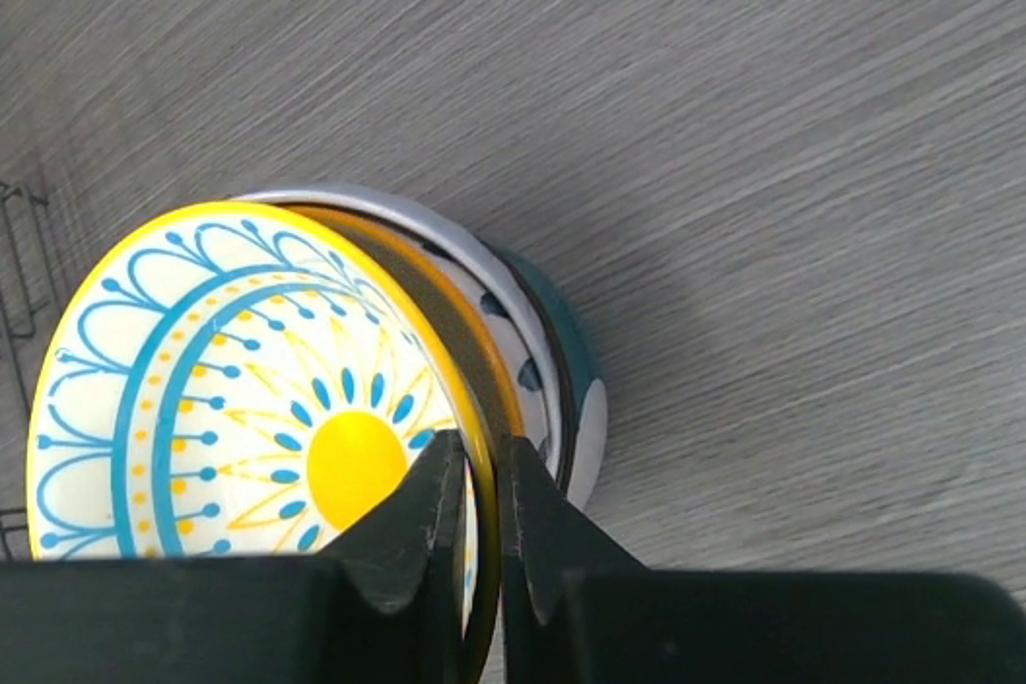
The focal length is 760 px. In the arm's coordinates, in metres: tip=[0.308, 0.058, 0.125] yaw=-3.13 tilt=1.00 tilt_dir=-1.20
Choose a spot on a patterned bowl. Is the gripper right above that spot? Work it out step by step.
Patterned bowl: pixel (238, 360)
Spot straight below the gripper: (589, 441)
Error right in the picture ≈ -0.074 m
Error up in the picture ≈ 0.020 m
Picture right, in the arm's axes = (cos(yaw), sin(yaw)) = (cos(-3.13), sin(-3.13)) = (-1.000, -0.012)
Picture up, in the arm's axes = (-sin(yaw), cos(yaw)) = (0.012, -1.000)
Move = error right × picture right + error up × picture up = -0.074 × (-1.000, -0.012) + 0.020 × (0.012, -1.000) = (0.074, -0.019) m
Target = tip + move = (0.308, 0.058) + (0.074, -0.019) = (0.382, 0.039) m
Length of the move = √(0.074² + (-0.019)²) = 0.076 m
Lined up (within 0.02 m)? 0.076 ≥ 0.02, so no
